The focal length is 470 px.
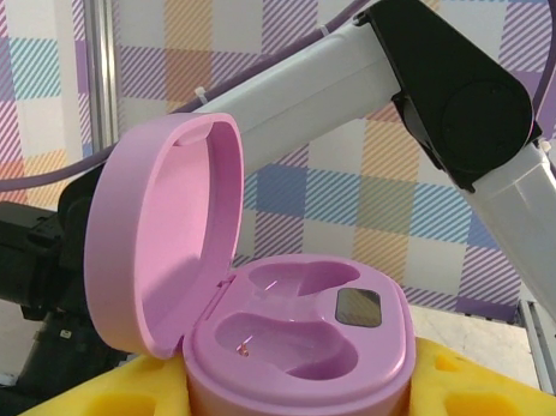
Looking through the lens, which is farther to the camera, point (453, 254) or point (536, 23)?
point (453, 254)

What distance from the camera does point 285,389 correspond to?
65 millimetres

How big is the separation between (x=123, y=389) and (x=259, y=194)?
750 mm

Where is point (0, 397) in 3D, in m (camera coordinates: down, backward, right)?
(0.119, -0.304, -0.174)

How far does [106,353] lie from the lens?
0.344 metres

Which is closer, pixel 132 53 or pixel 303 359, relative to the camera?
pixel 303 359

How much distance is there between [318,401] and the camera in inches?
2.51

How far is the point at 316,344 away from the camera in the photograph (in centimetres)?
7.9

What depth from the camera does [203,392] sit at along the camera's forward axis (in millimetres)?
69

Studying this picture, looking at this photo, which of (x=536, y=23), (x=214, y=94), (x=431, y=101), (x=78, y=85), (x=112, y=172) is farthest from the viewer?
(x=78, y=85)

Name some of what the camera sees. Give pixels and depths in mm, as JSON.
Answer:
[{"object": "lilac charging case", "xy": [304, 351], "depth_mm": 78}]

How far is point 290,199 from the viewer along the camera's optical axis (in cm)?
80.1

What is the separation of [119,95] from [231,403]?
87.2 cm

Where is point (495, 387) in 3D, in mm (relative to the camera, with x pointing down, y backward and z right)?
(27, -69, 32)

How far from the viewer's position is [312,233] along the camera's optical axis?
80.3cm

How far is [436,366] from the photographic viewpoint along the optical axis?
0.079 metres

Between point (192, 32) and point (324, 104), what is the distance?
560 millimetres

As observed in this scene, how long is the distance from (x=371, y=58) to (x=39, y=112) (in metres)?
0.637
